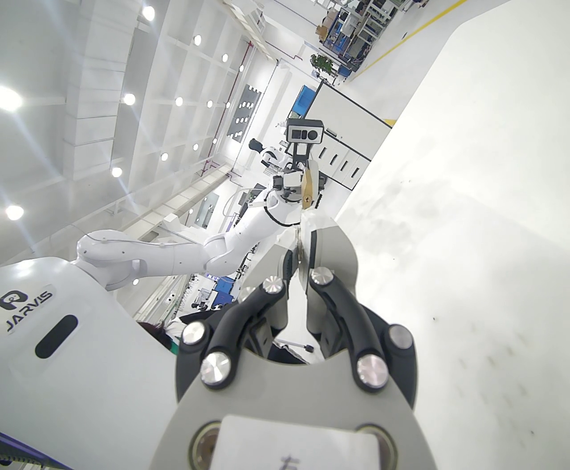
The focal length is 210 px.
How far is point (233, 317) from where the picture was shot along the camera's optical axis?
2.91 inches

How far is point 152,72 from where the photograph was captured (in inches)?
133.12

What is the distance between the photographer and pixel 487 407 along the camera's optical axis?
151 millimetres

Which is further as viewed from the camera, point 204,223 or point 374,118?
point 204,223

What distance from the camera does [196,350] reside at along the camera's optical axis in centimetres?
6.5

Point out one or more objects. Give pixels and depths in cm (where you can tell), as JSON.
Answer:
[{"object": "key", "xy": [301, 244]}, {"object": "padlock", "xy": [307, 187], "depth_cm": 31.4}]

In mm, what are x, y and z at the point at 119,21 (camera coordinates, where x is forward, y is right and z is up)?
(2439, -2229, 2749)

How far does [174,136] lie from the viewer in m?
4.760

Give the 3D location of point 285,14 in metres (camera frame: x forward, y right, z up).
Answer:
(4.798, -0.040, 5.213)

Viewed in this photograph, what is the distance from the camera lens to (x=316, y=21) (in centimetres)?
483.5

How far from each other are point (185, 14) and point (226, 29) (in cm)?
157.4

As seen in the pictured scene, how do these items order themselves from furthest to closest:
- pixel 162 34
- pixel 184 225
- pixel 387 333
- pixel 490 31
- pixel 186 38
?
pixel 184 225 → pixel 186 38 → pixel 162 34 → pixel 490 31 → pixel 387 333

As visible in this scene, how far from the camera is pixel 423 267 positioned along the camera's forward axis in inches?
10.83

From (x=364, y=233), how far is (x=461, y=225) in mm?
214

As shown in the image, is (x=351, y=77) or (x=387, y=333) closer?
(x=387, y=333)

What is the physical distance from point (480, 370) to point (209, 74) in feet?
20.824

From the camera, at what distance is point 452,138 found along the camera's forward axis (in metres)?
0.325

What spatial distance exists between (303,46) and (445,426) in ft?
24.233
